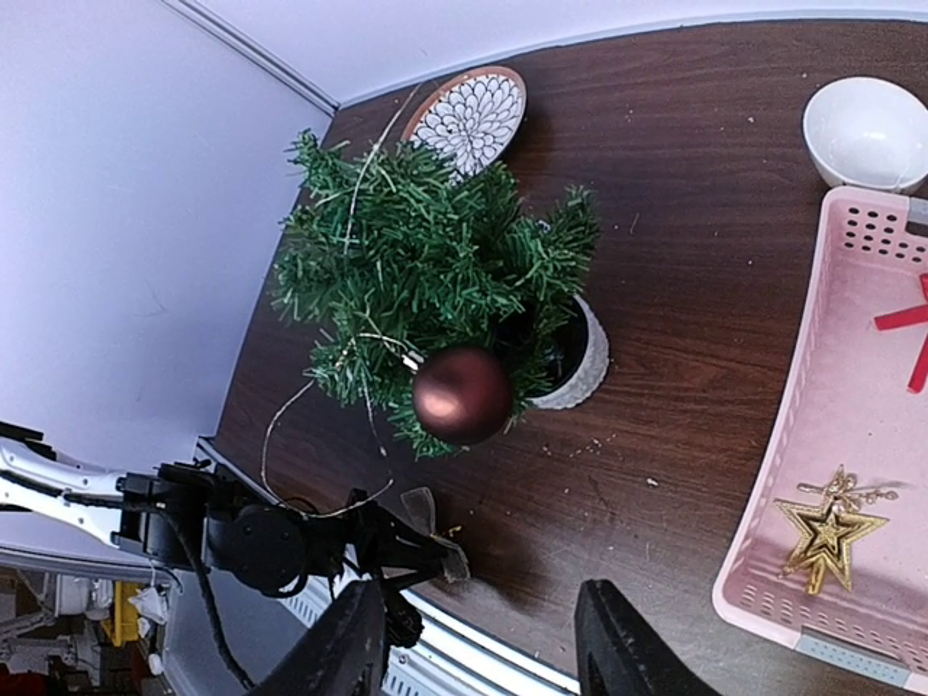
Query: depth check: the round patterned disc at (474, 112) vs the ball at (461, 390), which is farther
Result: the round patterned disc
